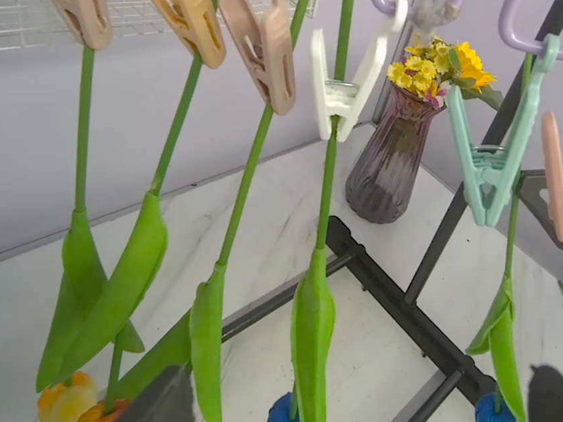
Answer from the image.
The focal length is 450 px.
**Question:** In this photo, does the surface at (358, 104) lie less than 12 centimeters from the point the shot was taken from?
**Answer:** No.

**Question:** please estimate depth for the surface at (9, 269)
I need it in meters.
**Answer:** 0.540 meters.

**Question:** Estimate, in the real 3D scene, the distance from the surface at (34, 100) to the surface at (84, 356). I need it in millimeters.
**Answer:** 300 millimeters.

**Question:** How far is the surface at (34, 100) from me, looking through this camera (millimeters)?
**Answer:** 479 millimeters.

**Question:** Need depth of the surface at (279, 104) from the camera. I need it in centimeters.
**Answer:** 20.3 centimeters.

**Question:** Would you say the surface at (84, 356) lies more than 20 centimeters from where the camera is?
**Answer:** Yes.

